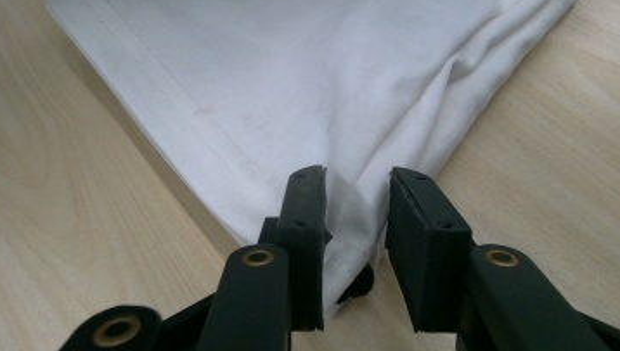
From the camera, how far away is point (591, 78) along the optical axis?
0.463 feet

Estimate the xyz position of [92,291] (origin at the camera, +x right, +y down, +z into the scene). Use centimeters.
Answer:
(-7.4, 4.0, 13.0)

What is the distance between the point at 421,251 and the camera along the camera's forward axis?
0.072 m

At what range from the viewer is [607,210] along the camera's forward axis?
119 millimetres

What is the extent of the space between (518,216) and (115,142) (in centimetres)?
15.7

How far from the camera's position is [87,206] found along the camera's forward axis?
14.6cm

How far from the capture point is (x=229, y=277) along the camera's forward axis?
0.206 feet

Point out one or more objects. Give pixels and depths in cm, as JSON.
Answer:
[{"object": "white cloth", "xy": [319, 78], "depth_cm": 13.7}]

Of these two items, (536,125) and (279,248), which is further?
(536,125)

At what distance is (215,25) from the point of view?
0.165 metres

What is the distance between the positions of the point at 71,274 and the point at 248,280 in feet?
0.344

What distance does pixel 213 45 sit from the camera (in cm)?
15.9

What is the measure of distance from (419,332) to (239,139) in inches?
3.23

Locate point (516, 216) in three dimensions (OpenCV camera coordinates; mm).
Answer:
(68, 14, 122)

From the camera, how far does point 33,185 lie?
0.154 m

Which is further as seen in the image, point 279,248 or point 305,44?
point 305,44

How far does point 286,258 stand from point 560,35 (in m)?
0.156

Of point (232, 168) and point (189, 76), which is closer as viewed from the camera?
point (232, 168)
